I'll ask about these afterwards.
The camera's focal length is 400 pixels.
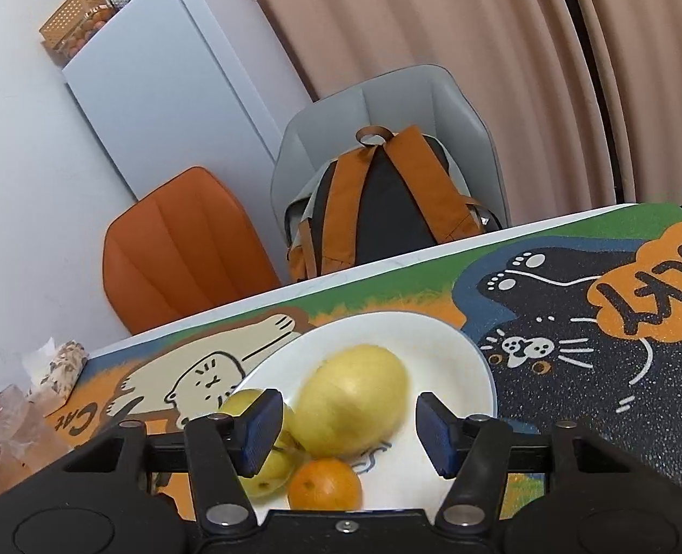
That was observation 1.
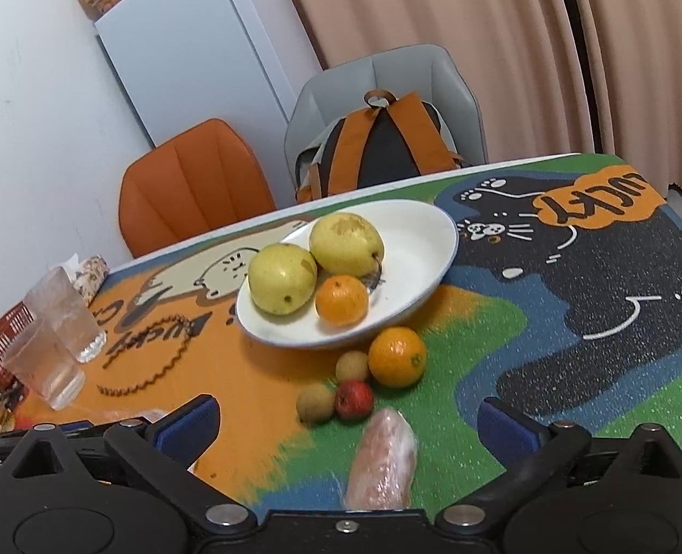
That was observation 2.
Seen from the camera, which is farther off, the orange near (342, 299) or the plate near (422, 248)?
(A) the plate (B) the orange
(A)
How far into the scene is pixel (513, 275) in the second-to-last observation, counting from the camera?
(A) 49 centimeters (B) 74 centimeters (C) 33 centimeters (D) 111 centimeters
(C)
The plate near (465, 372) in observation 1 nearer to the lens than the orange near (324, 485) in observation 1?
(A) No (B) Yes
(A)
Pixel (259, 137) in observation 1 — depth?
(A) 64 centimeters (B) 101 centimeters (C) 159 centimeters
(B)
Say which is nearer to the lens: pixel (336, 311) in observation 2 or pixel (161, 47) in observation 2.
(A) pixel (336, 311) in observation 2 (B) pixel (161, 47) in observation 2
(A)
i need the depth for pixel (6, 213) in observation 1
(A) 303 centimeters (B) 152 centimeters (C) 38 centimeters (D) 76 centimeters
(D)
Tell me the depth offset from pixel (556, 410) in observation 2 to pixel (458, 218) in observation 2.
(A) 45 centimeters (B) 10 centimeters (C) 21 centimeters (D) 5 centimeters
(C)
